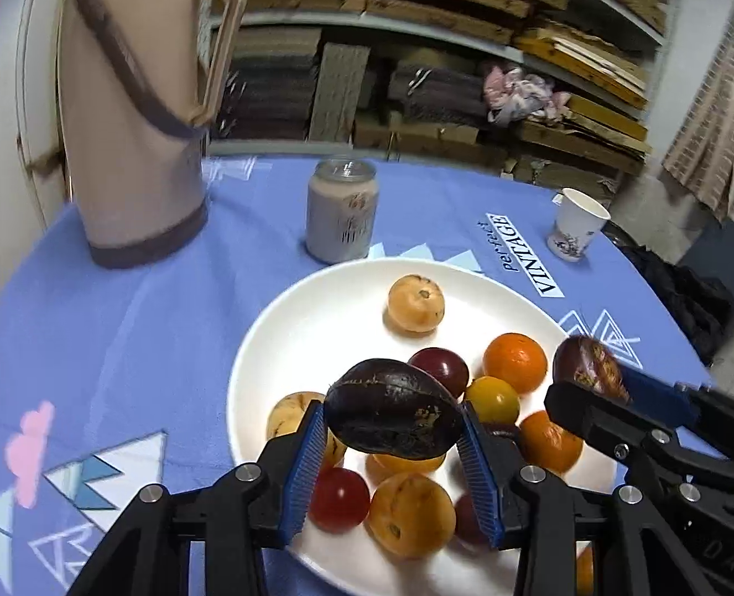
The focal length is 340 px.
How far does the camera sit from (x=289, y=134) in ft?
3.828

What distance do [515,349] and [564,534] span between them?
172mm

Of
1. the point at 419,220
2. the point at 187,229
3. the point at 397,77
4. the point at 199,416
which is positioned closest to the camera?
the point at 199,416

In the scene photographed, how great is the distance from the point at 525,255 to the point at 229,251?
343 millimetres

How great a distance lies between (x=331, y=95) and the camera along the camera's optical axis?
3.577ft

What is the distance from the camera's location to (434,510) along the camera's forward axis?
0.126 metres

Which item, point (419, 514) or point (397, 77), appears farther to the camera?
point (397, 77)

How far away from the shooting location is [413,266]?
0.933ft

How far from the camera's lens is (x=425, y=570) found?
13.2 centimetres

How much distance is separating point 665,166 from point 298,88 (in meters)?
1.563

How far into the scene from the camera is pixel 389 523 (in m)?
0.127

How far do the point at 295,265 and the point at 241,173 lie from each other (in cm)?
22.6

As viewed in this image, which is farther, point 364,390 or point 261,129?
point 261,129

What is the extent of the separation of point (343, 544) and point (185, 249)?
311 millimetres

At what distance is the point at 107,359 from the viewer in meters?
0.210

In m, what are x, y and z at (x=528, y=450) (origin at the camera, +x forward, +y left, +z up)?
(0.169, -0.094, -0.089)

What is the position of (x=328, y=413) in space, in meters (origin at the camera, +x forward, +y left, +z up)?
(0.106, 0.013, -0.037)

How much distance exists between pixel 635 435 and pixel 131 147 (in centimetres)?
36.9

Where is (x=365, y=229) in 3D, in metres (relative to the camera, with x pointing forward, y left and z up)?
(0.307, 0.002, 0.062)

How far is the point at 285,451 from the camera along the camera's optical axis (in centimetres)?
8.6

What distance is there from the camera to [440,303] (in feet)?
0.824

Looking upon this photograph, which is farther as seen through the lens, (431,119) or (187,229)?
(431,119)

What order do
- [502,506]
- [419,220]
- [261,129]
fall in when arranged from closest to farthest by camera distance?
[502,506] → [419,220] → [261,129]
